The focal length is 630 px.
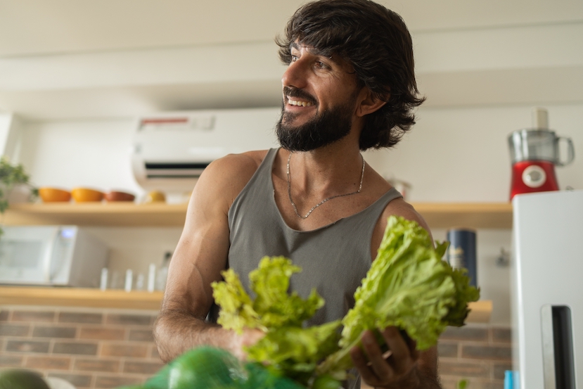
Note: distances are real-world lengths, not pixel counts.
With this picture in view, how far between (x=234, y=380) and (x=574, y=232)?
2.23m

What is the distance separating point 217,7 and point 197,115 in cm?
66

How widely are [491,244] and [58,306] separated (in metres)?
2.33

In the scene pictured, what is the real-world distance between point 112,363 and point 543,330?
6.95 ft

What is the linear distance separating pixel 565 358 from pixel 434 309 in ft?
6.33

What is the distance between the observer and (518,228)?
8.49 ft

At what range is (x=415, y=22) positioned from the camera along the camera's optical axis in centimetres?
315

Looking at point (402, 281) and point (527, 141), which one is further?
point (527, 141)

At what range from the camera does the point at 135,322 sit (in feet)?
10.9

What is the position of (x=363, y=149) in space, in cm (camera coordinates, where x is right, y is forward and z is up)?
(21, 186, 13)

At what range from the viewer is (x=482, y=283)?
3109 millimetres

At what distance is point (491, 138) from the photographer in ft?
11.0

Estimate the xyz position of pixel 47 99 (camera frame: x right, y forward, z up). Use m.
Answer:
(-1.43, 3.64, 0.56)

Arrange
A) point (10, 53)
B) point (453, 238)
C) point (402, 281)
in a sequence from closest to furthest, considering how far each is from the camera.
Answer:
1. point (402, 281)
2. point (453, 238)
3. point (10, 53)

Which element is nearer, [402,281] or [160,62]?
[402,281]

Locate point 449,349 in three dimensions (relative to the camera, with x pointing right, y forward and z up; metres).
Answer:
(0.75, 3.01, -0.74)

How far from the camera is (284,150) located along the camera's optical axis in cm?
174

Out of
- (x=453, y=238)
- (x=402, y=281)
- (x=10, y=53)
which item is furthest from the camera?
(x=10, y=53)

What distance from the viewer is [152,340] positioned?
3.17 meters

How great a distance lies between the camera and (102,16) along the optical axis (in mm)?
3189

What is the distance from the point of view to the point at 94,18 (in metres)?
3.21

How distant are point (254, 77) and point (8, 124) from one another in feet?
5.38
